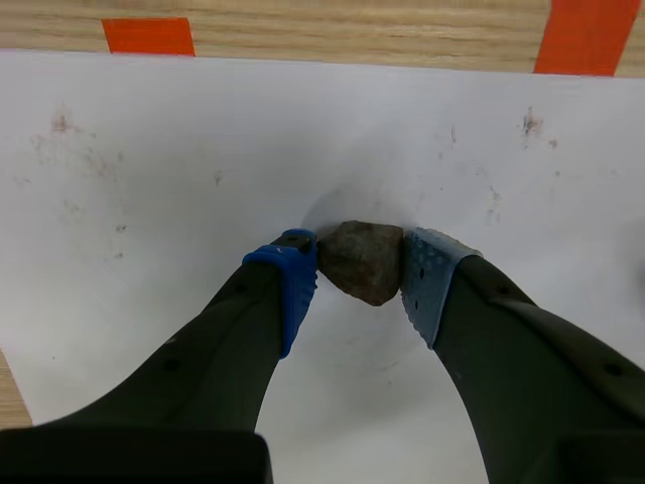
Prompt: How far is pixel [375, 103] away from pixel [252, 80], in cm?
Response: 3.1 centimetres

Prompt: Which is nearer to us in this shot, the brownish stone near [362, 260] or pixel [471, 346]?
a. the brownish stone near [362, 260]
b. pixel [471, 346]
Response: b. pixel [471, 346]

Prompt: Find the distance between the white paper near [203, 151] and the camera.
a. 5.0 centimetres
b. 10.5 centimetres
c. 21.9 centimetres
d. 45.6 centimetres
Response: b. 10.5 centimetres

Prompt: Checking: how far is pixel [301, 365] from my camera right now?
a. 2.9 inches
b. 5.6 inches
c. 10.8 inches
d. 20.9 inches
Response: b. 5.6 inches

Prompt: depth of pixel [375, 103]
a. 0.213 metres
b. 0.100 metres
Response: b. 0.100 metres

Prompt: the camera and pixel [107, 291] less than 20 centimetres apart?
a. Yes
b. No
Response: a. Yes

